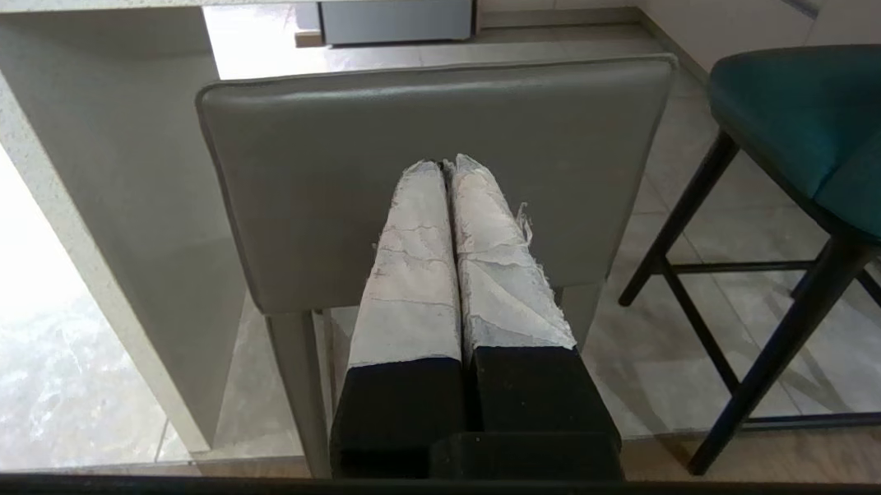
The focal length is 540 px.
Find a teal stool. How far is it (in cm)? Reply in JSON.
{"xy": [813, 105], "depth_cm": 70.7}
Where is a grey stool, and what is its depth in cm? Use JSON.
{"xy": [317, 138], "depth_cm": 42.9}
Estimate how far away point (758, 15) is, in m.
1.62
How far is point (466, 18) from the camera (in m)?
2.25
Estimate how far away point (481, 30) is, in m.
2.40
